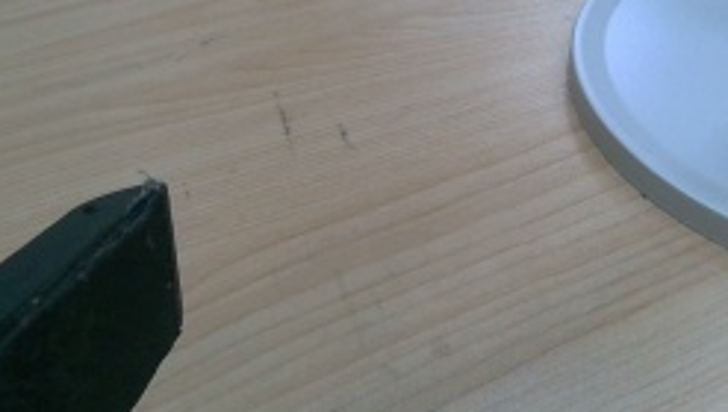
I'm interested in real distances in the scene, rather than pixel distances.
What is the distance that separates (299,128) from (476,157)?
0.241 feet

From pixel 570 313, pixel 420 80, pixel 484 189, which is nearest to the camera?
pixel 570 313

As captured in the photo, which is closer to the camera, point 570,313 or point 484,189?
point 570,313

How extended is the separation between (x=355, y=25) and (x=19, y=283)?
0.256 m

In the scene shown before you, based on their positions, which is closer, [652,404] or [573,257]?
[652,404]

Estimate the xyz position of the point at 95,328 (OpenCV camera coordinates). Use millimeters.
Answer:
(-30, 14, 75)

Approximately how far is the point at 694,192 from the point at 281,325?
0.139 m

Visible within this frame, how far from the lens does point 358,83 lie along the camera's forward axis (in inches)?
10.85

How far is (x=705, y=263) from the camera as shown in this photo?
19.6cm

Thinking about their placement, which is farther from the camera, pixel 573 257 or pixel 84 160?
pixel 84 160

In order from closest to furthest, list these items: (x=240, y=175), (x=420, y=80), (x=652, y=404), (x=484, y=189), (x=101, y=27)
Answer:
(x=652, y=404)
(x=484, y=189)
(x=240, y=175)
(x=420, y=80)
(x=101, y=27)

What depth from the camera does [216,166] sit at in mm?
253

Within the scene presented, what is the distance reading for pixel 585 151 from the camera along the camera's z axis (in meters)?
0.233

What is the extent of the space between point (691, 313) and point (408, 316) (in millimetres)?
85

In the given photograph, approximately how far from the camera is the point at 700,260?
197mm

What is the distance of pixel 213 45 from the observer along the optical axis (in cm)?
30.7

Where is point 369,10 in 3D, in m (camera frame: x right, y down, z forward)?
(0.003, -0.097, 0.313)

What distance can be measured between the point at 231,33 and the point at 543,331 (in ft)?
0.689

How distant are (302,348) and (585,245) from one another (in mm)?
96

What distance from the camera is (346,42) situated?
0.976ft

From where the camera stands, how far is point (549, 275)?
201 millimetres

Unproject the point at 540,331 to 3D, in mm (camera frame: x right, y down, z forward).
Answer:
(53, 37, 189)

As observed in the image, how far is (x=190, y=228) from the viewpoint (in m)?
0.234
